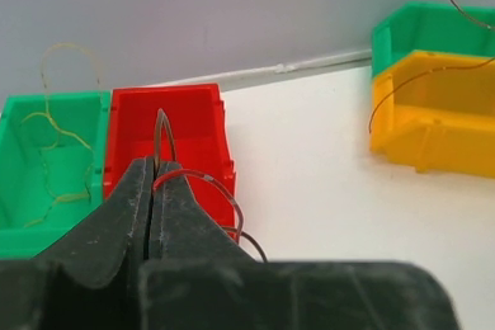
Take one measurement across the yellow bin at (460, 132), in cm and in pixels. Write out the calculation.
Physical span ≈ 13.1 cm
Edge pixels: (469, 173), (480, 58)
Span in the image = √((480 - 469)² + (173 - 58)²) = 116 px
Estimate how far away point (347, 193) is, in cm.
52.8
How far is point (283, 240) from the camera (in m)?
0.491
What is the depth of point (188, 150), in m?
0.581
